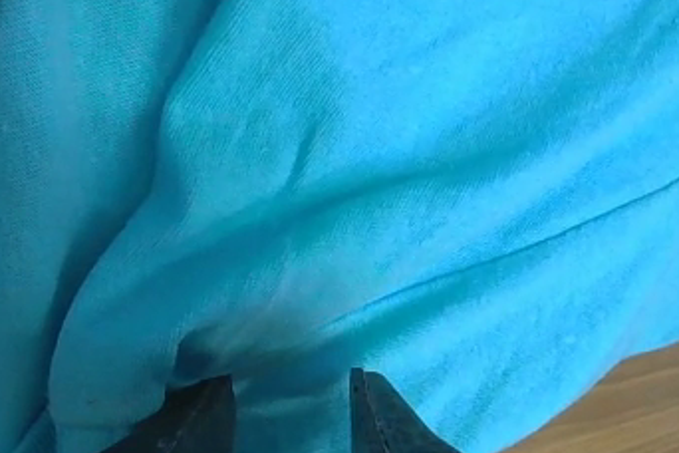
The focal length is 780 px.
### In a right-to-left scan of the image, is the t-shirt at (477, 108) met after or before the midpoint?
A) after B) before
B) before

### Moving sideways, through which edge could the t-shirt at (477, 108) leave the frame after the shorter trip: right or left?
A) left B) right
B) right

